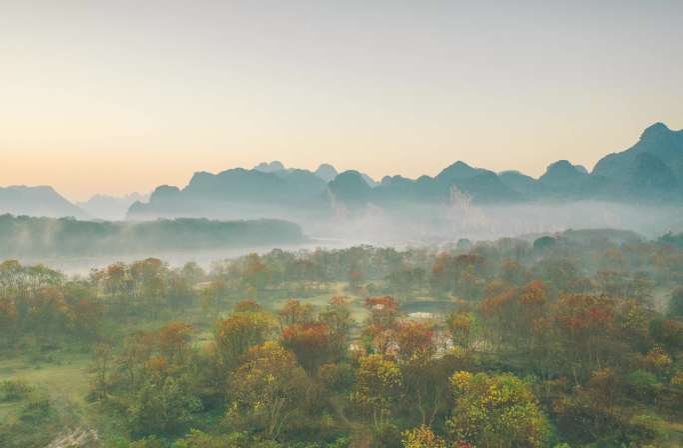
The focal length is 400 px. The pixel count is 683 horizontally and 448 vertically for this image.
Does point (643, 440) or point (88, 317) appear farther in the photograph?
point (88, 317)

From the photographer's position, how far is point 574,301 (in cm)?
5638

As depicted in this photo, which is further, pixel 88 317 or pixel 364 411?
pixel 88 317

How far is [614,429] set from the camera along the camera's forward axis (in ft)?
124

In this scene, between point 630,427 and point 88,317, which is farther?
point 88,317

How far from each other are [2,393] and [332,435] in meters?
41.6

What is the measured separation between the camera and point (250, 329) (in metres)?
50.7

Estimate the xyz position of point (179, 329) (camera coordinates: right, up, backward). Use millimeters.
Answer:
(-21850, -14186, -53719)

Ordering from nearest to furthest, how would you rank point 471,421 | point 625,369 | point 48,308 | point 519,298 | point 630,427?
point 471,421, point 630,427, point 625,369, point 519,298, point 48,308

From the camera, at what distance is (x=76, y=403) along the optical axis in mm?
47750

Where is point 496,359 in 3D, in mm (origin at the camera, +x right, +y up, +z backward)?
(23220, -20233, -59656)

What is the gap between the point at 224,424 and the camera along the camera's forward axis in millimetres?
39469

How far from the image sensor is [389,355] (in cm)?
4588

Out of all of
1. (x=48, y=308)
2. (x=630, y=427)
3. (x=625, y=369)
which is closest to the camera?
(x=630, y=427)

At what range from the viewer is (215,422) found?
43406 millimetres

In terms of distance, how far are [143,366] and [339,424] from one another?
1141 inches

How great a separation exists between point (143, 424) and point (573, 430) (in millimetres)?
42981

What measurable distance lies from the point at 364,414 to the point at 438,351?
27.0 metres

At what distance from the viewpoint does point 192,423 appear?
4309 cm

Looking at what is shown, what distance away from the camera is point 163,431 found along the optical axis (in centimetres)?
4116

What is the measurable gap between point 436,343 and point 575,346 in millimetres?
16922

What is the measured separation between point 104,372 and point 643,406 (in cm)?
6294

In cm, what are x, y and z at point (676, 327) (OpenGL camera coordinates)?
(4409, -1360, -5250)
